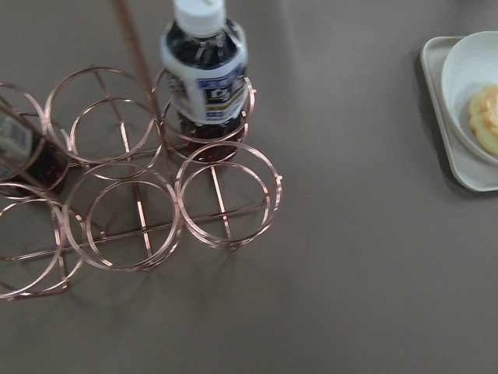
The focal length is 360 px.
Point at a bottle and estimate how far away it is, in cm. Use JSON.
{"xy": [203, 48], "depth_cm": 26.8}
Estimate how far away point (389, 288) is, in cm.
39.9
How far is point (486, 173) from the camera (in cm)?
43.7
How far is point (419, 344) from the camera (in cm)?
38.7
